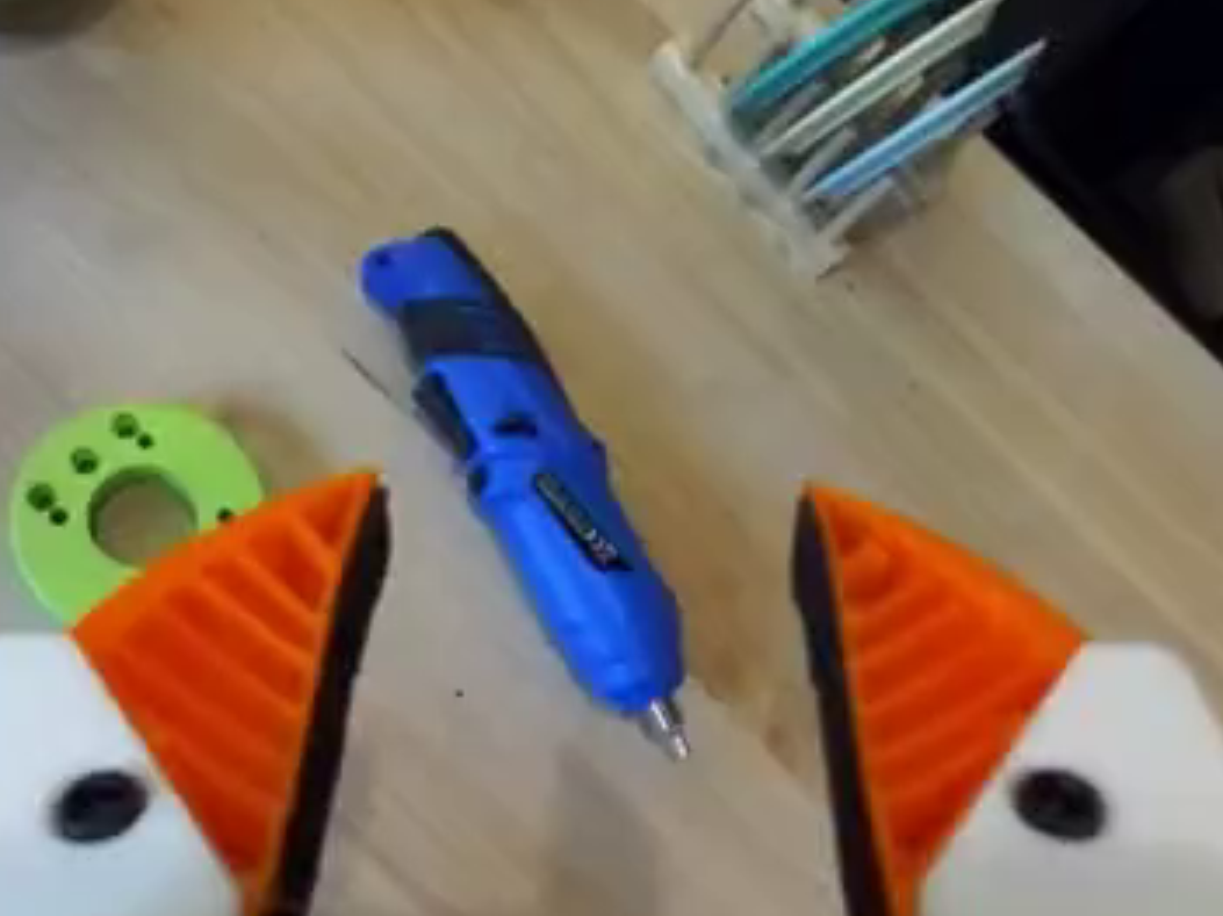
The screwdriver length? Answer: 8.6 inches
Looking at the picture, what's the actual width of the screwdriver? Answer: 2.0 inches
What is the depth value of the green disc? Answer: 18.5 inches
